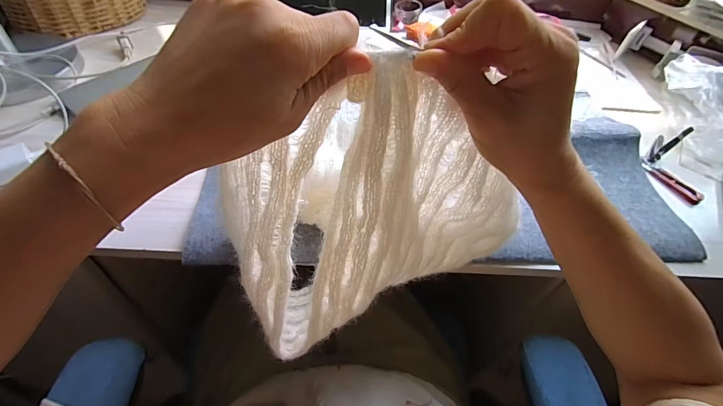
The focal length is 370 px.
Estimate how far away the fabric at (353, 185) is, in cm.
29.6
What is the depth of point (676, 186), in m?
0.523
